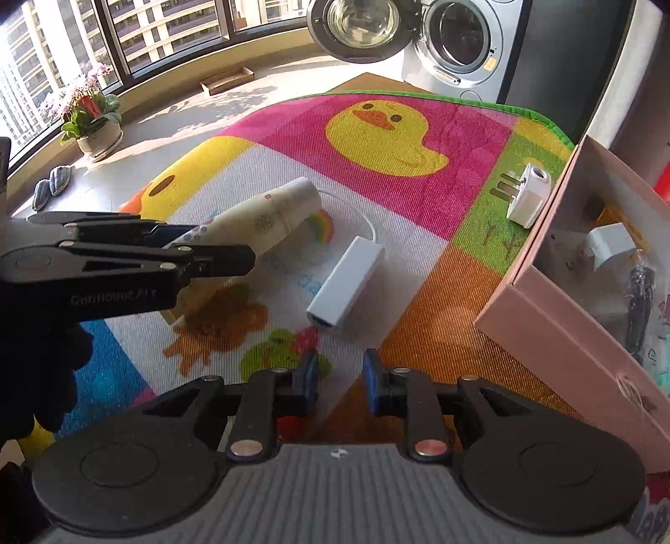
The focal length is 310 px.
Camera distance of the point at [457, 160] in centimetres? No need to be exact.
I'd estimate 26 centimetres.

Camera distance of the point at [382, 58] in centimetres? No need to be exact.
I'd estimate 122 centimetres.

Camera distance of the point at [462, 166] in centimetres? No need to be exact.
I'd estimate 26 centimetres.

